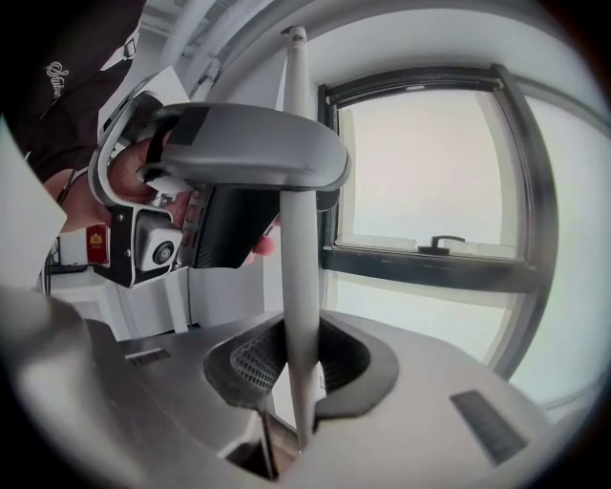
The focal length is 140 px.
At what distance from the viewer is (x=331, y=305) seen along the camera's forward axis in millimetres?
673

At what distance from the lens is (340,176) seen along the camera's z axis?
2.11 inches

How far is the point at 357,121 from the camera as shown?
0.554 metres

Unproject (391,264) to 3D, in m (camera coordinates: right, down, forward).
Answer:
(0.306, 0.080, 0.465)

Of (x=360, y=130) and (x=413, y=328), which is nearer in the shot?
(x=413, y=328)

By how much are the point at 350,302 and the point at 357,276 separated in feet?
0.433

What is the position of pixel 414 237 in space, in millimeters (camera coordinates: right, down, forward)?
(414, -17, 470)

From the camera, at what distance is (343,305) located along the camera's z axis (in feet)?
2.095

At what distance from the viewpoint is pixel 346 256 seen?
0.565 m

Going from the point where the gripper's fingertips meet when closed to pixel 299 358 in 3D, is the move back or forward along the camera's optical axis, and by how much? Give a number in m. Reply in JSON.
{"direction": "back", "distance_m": 0.024}

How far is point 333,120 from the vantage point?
1.804 ft

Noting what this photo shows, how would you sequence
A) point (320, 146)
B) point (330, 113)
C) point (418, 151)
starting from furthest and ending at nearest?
1. point (330, 113)
2. point (418, 151)
3. point (320, 146)

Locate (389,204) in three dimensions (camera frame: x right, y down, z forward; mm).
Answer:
(334, -148, 522)

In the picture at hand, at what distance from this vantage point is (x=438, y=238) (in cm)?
40.8

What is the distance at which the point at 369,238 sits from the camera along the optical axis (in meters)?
0.575

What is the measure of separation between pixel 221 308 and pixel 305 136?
89.9 cm

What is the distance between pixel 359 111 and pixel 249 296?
38.58 inches

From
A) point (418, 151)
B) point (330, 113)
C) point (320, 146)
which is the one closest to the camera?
point (320, 146)

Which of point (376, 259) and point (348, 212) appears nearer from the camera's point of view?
point (376, 259)

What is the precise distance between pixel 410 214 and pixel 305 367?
595 millimetres

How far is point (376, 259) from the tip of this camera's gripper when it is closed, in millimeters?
473

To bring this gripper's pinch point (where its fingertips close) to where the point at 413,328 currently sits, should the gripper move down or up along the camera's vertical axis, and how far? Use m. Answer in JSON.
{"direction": "down", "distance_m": 0.300}

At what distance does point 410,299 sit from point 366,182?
51.1 centimetres

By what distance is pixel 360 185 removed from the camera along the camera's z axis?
1.916ft

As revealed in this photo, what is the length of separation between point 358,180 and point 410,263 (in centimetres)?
39.7

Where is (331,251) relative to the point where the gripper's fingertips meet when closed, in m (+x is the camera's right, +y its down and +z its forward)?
(0.116, -0.011, 0.489)

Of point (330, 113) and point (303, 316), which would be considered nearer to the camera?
point (303, 316)
